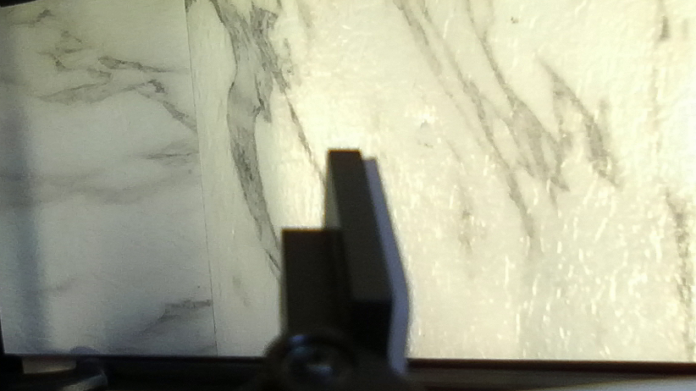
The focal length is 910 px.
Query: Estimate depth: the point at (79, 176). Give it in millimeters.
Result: 594 millimeters.
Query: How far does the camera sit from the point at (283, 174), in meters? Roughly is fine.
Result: 0.58 meters.
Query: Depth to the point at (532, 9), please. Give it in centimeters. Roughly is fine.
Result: 54 centimeters.
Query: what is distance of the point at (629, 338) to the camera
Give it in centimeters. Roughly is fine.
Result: 57 centimeters.
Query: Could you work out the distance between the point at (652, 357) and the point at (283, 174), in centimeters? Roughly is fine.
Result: 25 centimeters.
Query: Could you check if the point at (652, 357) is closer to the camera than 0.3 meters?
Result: No.
